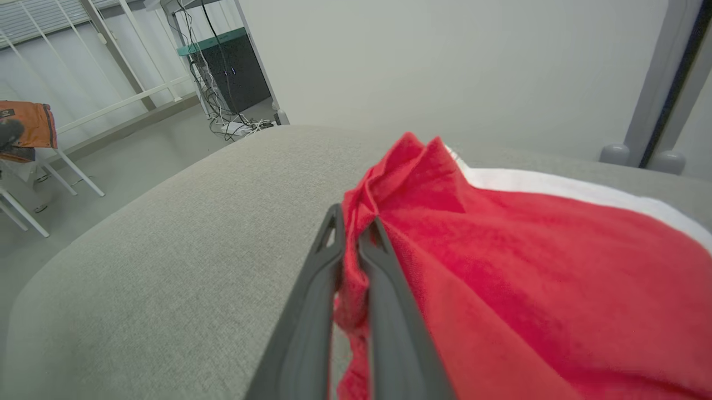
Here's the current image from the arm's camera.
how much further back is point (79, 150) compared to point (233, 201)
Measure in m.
Point (79, 150) is more remote from the camera than point (233, 201) by 1.437 m.
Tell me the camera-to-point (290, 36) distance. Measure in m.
The range from the camera to point (290, 36) is 0.802 m.
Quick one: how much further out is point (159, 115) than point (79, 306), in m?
With point (79, 306) set to zero depth, point (159, 115) sits at 1.767 m.
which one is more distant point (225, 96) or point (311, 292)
Out of point (225, 96) and point (311, 292), the one further from the camera is point (225, 96).
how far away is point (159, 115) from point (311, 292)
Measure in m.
Taking depth into account, point (311, 292) and point (159, 115) are 2.510 m apart.
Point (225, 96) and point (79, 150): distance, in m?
Point (79, 150) lies at a distance from point (225, 96) of about 1.125 m.
